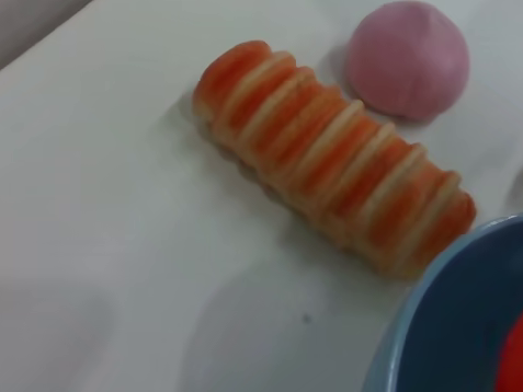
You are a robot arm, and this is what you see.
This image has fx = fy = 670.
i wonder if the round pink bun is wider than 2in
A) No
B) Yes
B)
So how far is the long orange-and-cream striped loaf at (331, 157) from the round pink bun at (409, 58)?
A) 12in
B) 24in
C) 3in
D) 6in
C)
